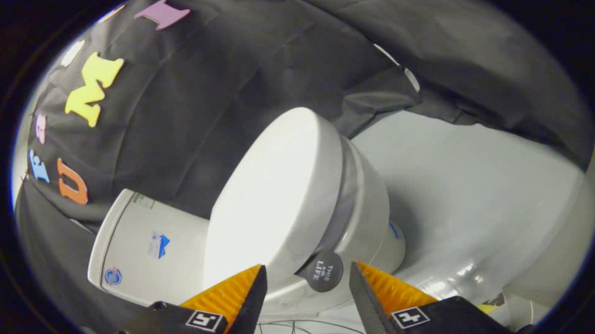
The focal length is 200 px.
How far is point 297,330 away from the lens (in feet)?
1.133

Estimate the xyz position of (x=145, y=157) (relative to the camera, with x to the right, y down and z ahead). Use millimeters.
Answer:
(-760, -83, 778)

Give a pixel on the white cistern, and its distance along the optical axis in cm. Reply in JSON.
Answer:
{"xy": [146, 249], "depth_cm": 37.4}

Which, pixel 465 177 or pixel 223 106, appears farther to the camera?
pixel 223 106

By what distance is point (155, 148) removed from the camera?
2.556ft

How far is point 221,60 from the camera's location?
26.51 inches

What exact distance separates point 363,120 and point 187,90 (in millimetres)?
779

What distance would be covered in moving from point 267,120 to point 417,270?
0.889 metres

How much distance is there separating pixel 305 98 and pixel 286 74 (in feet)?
0.524

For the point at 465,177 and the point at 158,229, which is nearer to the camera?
the point at 465,177

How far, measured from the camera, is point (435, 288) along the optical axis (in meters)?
0.217

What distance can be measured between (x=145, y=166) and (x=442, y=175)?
3.919ft

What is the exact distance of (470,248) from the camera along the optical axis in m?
0.216

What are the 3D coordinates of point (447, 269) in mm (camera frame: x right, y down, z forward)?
(264, 199, 226)

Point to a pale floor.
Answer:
(482, 198)

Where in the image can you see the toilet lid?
(273, 191)

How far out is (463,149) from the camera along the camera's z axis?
1.139 feet

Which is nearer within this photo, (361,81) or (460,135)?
(460,135)

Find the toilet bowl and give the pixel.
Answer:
[371,209]

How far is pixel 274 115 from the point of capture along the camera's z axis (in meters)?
0.921

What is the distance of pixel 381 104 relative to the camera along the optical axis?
2.320 ft
